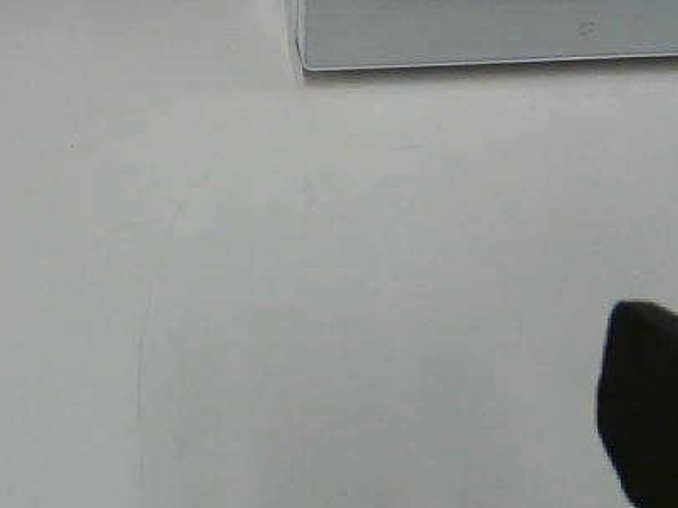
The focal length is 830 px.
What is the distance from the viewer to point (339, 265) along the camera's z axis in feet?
1.47

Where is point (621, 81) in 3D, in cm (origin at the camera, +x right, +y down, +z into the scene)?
(18.1, -11.2, 54.6)

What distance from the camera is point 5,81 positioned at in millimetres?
523

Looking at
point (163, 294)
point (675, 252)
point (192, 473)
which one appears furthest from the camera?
point (675, 252)

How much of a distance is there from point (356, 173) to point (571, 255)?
0.13 metres

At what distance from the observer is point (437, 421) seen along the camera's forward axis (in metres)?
0.40

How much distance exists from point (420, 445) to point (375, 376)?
0.04 metres

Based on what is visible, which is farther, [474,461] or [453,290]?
[453,290]

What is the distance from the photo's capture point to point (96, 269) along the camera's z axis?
1.439 feet

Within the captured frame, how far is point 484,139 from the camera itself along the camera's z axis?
0.51 meters

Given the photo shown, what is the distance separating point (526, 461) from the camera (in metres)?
0.39

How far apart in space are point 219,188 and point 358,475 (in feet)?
0.61

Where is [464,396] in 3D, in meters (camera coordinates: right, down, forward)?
(0.059, 0.068, 0.406)

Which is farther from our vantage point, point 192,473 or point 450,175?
point 450,175

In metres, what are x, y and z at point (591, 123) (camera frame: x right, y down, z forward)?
(0.155, -0.081, 0.521)

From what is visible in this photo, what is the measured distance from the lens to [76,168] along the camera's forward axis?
48.1 cm

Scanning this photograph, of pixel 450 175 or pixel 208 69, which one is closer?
pixel 450 175

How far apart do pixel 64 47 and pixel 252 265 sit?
0.23 metres

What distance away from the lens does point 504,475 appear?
384 millimetres

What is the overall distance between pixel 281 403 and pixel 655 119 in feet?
0.98

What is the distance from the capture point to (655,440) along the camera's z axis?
114 mm

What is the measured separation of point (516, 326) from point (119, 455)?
204 mm

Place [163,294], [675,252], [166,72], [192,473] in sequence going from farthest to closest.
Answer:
[166,72]
[675,252]
[163,294]
[192,473]
